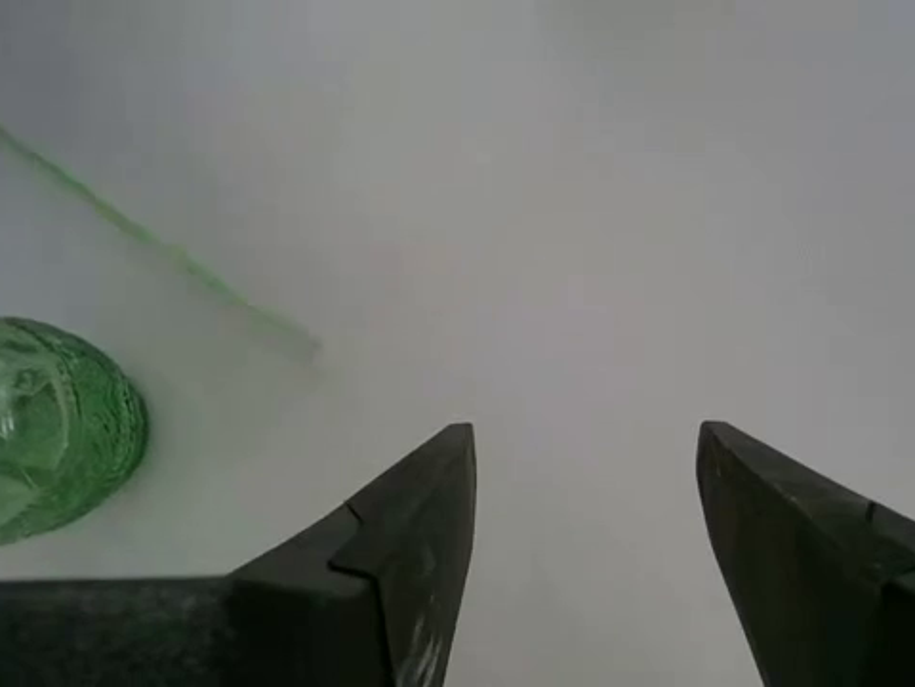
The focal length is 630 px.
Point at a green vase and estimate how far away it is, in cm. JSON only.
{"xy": [29, 409], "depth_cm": 18.1}
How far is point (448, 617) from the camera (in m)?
0.09
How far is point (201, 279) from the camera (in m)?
0.26
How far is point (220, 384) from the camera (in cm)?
25.5
